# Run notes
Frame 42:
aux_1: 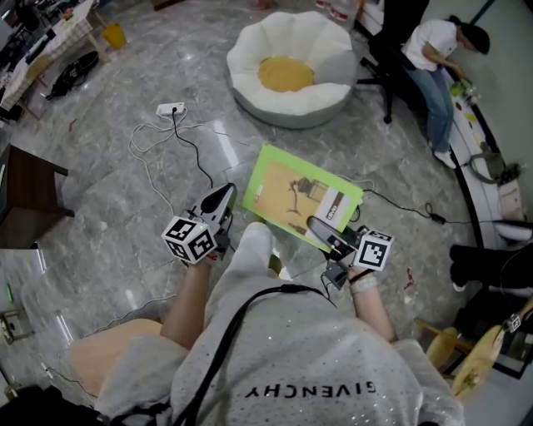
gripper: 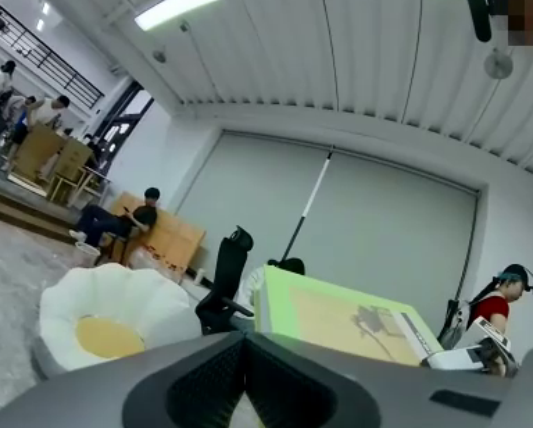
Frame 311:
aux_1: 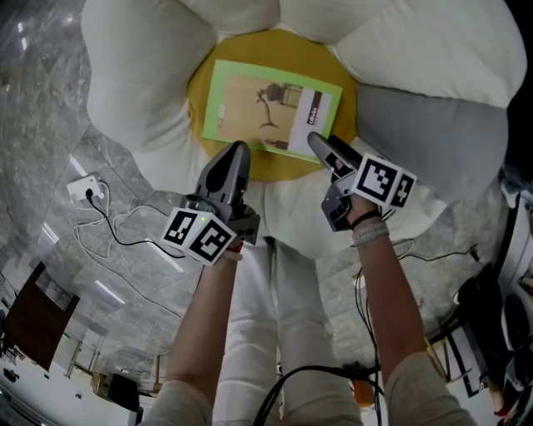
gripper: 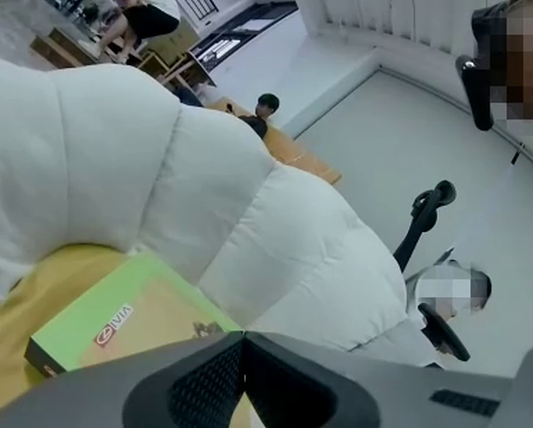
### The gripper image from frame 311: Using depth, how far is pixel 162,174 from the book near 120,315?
0.2 meters

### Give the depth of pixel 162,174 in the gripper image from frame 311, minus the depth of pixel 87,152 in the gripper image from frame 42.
-2.2 meters

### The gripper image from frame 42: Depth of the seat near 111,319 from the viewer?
0.9 meters

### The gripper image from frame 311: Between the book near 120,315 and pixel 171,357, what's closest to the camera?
Pixel 171,357

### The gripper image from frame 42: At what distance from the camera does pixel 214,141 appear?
2.9 meters

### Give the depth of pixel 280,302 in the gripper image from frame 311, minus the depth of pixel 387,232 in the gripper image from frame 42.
-1.5 meters

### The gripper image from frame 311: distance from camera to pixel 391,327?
0.4 meters

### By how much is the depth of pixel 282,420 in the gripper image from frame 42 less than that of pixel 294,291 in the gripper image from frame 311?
0.3 meters

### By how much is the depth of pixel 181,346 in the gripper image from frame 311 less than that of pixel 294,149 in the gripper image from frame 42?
2.4 meters

